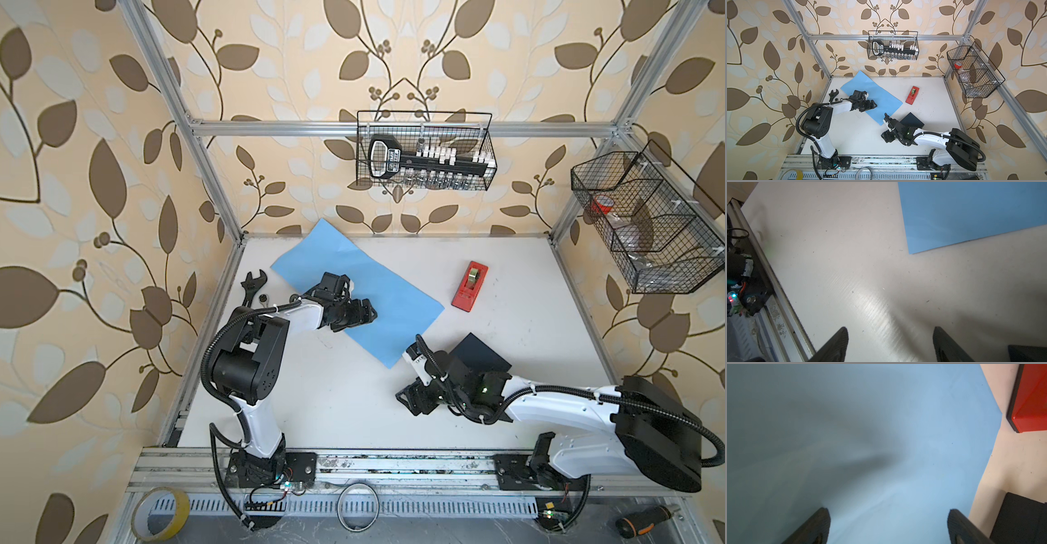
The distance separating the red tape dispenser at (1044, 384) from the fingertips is 31.8 cm.
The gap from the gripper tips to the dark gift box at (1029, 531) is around 28.3 cm.
